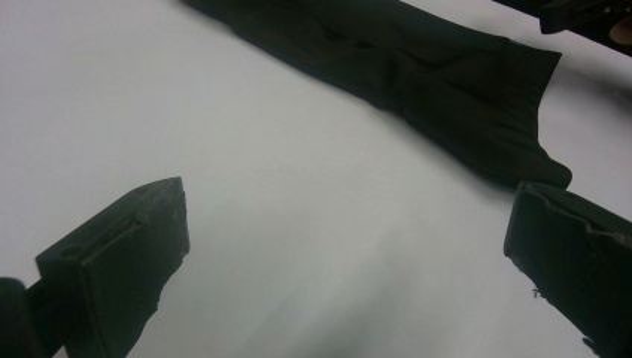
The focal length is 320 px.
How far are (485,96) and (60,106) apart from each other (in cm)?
28.3

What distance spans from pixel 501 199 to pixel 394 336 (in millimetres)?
118

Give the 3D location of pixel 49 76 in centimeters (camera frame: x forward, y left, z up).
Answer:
(20.7, 17.2, 6.6)

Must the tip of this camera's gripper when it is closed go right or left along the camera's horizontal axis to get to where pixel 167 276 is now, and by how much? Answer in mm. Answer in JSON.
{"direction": "left", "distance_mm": 46}

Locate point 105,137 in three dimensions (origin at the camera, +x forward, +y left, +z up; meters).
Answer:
(0.181, 0.119, 0.023)

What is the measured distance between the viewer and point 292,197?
0.574ft

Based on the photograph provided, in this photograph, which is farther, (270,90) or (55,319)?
(270,90)

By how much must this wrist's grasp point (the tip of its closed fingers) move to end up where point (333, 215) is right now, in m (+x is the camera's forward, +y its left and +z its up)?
(0.059, 0.001, -0.012)

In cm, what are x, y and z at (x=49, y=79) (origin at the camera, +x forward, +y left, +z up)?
(20.5, 17.0, 6.4)

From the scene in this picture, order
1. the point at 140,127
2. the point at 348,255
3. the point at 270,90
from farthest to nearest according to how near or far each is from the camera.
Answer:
the point at 270,90
the point at 140,127
the point at 348,255

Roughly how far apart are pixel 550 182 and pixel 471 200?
0.045 meters

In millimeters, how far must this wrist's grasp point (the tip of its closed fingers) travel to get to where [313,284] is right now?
52

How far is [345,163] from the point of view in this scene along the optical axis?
200 mm

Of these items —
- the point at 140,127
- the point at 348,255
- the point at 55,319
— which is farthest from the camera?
the point at 140,127

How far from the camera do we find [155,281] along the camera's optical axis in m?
0.074

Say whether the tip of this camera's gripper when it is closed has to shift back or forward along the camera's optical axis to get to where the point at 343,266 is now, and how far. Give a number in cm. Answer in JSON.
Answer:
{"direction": "forward", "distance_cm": 4.0}

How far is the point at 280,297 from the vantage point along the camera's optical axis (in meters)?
0.139

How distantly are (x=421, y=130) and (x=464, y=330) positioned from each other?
0.137m

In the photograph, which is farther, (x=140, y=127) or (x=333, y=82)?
(x=333, y=82)

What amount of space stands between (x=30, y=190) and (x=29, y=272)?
0.045 meters

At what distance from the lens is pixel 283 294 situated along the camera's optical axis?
140 millimetres

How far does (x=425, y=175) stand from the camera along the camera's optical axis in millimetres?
204

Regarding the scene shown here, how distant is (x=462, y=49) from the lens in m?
0.306

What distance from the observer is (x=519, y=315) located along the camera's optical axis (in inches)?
6.04

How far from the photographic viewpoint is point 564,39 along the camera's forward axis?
404mm

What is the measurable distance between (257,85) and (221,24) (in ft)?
0.310
